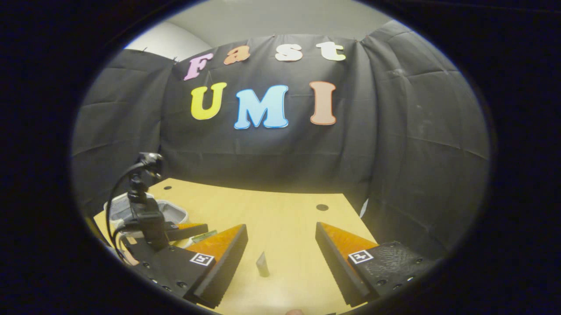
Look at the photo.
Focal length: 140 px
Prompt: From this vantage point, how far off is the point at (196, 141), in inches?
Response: 32.0 inches

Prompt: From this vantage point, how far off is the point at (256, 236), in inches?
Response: 14.4 inches

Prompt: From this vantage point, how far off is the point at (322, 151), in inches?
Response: 28.7 inches

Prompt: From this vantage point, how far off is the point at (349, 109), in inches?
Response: 25.8 inches

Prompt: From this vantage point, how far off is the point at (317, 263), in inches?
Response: 10.2 inches

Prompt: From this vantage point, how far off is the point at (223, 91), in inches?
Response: 28.8 inches

